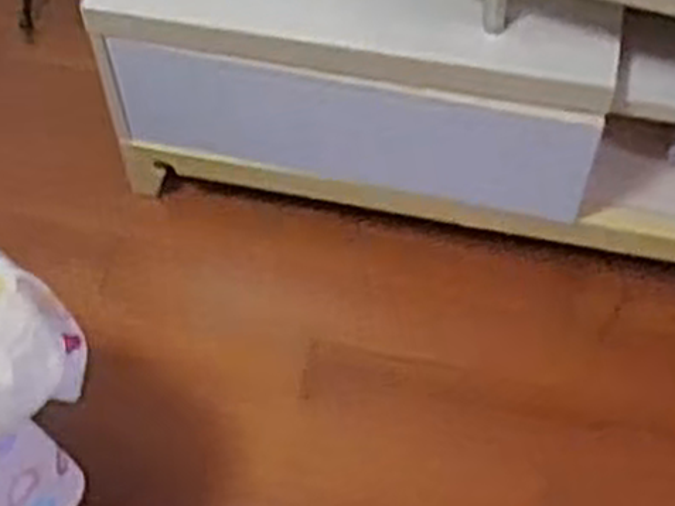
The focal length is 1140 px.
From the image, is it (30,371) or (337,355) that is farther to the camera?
(337,355)

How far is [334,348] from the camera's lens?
1.50m

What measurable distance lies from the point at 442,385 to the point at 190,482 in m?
0.34

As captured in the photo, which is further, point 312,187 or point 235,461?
point 312,187

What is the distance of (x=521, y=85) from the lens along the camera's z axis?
1.21 meters

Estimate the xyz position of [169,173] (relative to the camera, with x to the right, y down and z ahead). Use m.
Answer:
(-0.229, -0.109, 1.539)

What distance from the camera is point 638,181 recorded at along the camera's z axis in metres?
1.46

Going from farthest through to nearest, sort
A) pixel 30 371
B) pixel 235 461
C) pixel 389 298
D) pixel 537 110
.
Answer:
pixel 389 298, pixel 235 461, pixel 537 110, pixel 30 371

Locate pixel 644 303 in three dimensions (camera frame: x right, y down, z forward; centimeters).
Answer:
(38.3, 6.2, 144.1)

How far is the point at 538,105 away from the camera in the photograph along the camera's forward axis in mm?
1229

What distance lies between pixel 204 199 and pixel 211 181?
2.7cm

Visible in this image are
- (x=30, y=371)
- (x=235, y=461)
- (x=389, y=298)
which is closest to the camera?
(x=30, y=371)

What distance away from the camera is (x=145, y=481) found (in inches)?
50.02

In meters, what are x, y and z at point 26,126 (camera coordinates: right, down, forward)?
(-0.479, -0.195, 1.728)

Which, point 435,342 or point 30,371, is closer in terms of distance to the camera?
point 30,371

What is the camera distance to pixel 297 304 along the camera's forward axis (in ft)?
4.99

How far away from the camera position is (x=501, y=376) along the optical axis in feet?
4.88

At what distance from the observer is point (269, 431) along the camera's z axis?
142.4 cm

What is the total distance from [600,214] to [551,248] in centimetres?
7.5

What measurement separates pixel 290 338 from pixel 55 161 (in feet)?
1.45

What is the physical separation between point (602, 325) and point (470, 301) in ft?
0.55

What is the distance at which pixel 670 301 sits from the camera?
143.1 centimetres

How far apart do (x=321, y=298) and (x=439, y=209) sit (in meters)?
0.20
